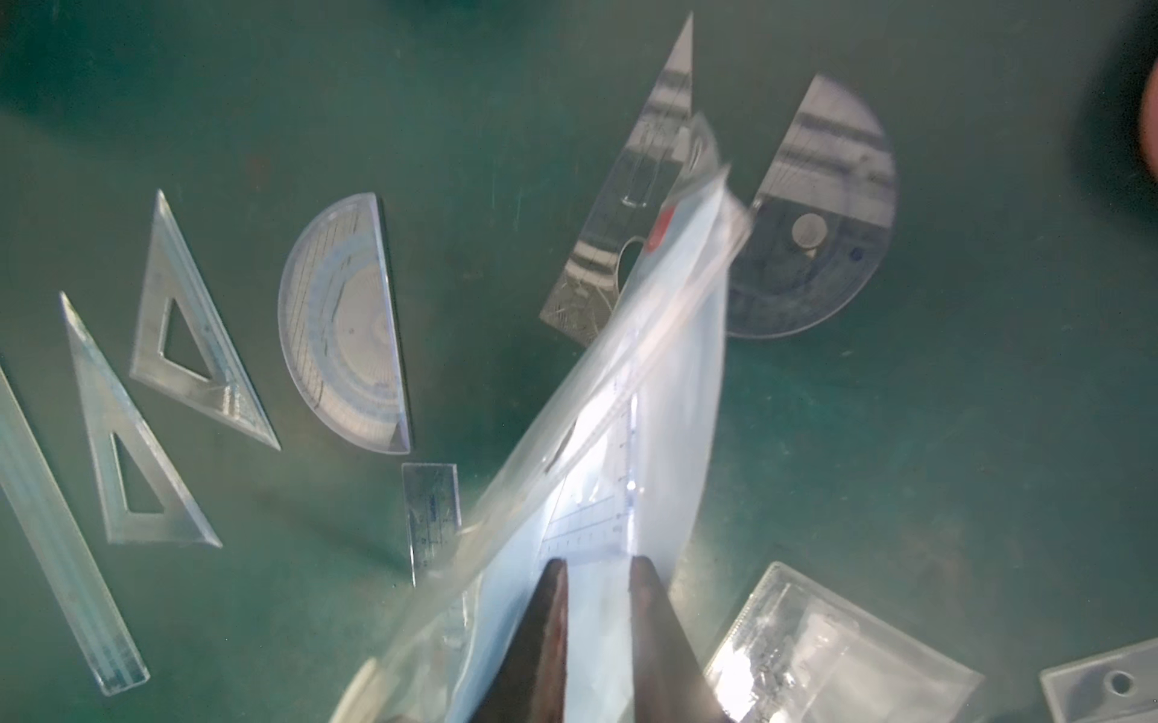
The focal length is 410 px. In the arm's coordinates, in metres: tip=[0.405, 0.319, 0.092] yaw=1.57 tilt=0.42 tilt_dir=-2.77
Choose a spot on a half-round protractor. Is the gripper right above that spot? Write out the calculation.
Half-round protractor: pixel (810, 257)
Going straight down, the gripper lands at: (624, 470)
Gap right in the image: about 0.067 m
Gap up in the image: about 0.080 m
Image right, in the arm's axes = (cos(yaw), sin(yaw)) = (cos(1.57), sin(1.57)) = (0.001, 1.000)
Image up, in the arm's axes = (-sin(yaw), cos(yaw)) = (-1.000, 0.001)
Move = gap right * image right + gap up * image up = 0.067 * (0.001, 1.000) + 0.080 * (-1.000, 0.001) = (-0.080, 0.067) m
Target = tip + move = (0.405, 0.319) + (-0.080, 0.067) = (0.325, 0.386) m
Length of the move = sqrt((-0.080)^2 + 0.067^2) = 0.104 m
Lined up (within 0.02 m)? 0.104 >= 0.02, so no
